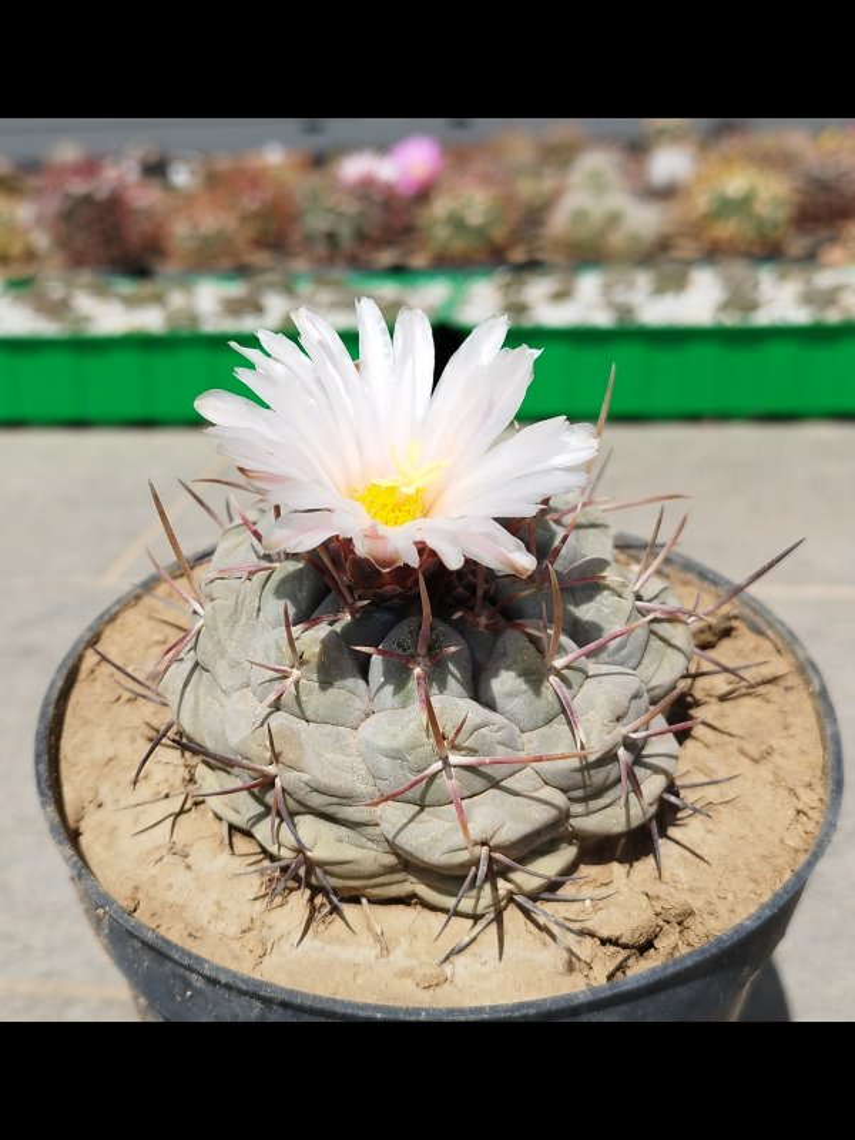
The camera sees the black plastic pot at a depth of 0.27 meters.
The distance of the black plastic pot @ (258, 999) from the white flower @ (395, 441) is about 0.10 meters.
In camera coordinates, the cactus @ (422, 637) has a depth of 0.27 meters.
